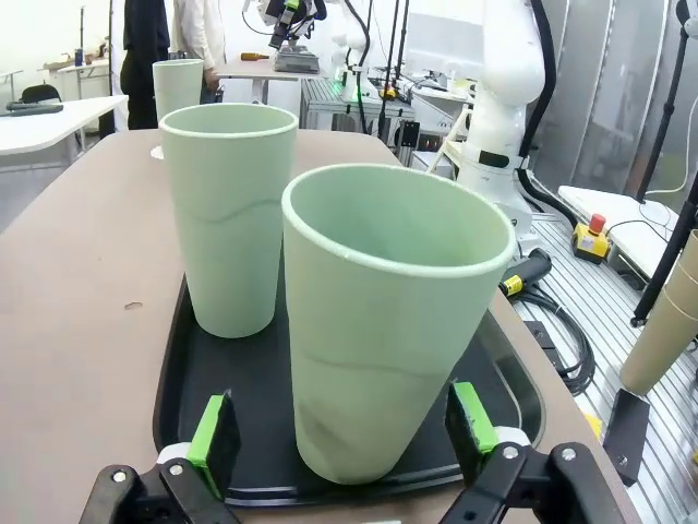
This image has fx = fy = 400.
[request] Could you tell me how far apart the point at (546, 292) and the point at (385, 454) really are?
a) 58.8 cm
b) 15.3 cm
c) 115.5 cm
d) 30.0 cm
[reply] a
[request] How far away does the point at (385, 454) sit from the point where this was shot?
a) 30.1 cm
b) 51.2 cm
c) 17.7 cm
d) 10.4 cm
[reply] c
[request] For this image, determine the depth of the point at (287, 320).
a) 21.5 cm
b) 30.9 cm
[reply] b
